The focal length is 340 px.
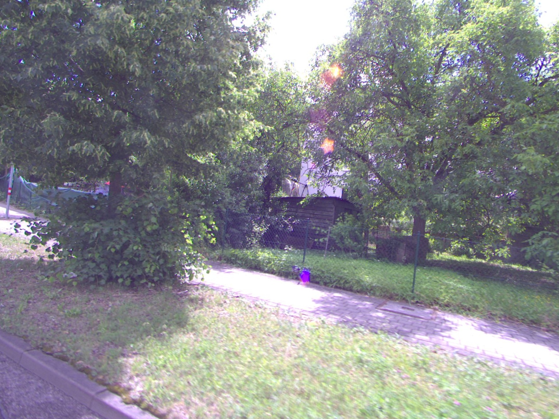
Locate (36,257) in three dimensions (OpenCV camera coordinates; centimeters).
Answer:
(-418, 81, 623)

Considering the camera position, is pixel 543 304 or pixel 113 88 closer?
pixel 113 88

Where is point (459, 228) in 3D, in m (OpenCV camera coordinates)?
(4.87, 0.48, 9.03)

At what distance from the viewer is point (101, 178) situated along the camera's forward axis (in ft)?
18.8

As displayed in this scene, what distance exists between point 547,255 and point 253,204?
9.69 meters

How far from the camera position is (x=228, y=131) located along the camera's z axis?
5037 millimetres

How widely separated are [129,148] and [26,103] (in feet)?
4.43

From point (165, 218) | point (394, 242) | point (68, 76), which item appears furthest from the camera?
point (394, 242)

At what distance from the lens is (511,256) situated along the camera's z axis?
16112 millimetres

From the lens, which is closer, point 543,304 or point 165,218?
point 165,218

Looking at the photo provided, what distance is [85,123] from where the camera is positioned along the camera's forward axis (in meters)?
4.83

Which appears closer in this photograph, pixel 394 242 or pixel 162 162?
pixel 162 162

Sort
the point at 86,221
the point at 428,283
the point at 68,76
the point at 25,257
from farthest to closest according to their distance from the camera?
the point at 428,283 > the point at 25,257 > the point at 86,221 > the point at 68,76

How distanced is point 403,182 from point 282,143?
5.13 metres

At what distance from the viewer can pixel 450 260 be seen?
1526cm

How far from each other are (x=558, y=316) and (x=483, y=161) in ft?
14.3

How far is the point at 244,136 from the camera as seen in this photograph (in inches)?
224

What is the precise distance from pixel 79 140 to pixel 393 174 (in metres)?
8.72

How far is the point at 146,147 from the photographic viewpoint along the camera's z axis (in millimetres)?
5223

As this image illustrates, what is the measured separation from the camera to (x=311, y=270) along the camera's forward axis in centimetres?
740

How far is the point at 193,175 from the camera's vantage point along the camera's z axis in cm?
576

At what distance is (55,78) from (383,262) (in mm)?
8656

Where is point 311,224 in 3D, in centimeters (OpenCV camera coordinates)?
(145, 65, 1539)
